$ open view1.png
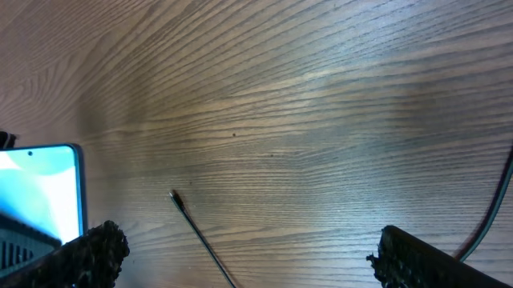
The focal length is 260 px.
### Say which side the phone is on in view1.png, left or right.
Left.

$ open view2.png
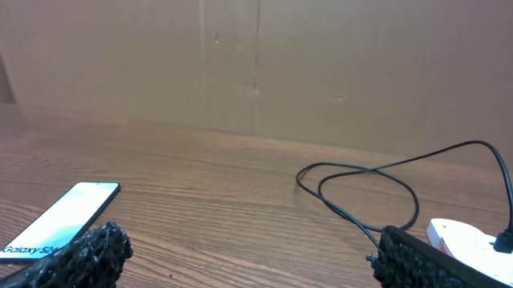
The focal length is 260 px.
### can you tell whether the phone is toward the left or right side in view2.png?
Left.

